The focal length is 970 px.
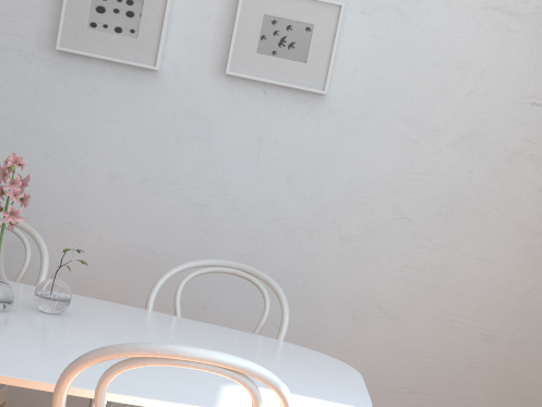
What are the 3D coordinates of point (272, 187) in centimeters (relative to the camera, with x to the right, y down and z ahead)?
(0, -5, 302)

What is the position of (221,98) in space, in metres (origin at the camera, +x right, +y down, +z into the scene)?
(-0.15, -0.32, 3.00)

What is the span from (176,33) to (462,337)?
51.0 inches

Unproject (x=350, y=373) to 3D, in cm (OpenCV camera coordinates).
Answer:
(18, 39, 221)

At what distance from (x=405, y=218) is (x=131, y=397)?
1.53 meters

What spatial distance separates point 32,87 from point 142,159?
1.30ft

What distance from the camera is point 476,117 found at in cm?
300

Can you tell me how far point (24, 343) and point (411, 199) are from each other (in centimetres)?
148

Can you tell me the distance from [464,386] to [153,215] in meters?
1.12

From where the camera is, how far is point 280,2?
295 centimetres

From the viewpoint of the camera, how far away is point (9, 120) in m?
3.02

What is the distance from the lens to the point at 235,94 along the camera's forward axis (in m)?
3.00

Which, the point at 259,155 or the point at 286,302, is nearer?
the point at 286,302

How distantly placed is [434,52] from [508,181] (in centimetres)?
46

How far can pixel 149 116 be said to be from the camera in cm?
301

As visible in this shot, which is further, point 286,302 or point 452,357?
point 452,357

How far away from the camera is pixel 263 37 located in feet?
9.68

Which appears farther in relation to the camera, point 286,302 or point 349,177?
point 349,177

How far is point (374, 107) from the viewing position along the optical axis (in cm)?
300

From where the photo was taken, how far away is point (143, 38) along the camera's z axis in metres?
2.96

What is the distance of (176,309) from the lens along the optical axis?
2645 mm
